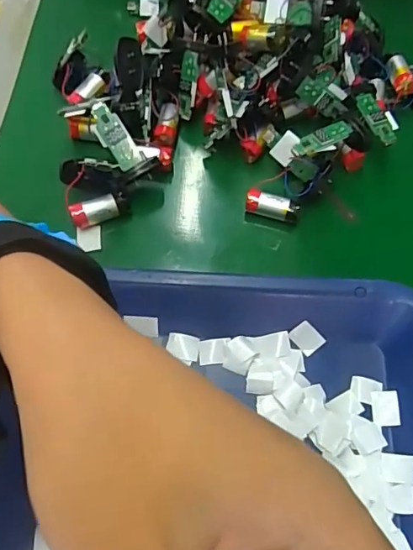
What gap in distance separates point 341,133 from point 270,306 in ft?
0.419

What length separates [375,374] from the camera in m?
0.281

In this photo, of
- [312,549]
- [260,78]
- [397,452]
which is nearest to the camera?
[312,549]

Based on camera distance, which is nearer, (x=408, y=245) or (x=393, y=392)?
(x=393, y=392)

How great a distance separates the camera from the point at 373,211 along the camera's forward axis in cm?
35.5

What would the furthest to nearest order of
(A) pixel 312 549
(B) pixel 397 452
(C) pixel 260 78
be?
(C) pixel 260 78 → (B) pixel 397 452 → (A) pixel 312 549

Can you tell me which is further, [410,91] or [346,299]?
[410,91]

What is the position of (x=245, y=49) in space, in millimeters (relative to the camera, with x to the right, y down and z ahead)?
(28, -158, 346)

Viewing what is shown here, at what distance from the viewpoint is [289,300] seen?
0.921 feet

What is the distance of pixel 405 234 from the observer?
36.0 cm

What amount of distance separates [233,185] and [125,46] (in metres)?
0.115

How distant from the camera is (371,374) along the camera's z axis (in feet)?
0.922

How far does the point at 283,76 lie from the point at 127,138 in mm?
116

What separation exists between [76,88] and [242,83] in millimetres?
124

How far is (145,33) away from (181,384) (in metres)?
0.343

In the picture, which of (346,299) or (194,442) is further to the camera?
(346,299)

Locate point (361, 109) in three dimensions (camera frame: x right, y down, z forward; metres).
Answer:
(0.111, -0.117, 0.341)

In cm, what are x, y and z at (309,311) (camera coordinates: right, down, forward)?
(6.2, 2.2, 28.3)

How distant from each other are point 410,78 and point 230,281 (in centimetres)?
21.4

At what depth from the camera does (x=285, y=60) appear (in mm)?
332

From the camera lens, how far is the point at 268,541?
0.342ft

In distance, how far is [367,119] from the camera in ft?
1.094

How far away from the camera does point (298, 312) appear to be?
28.3 cm
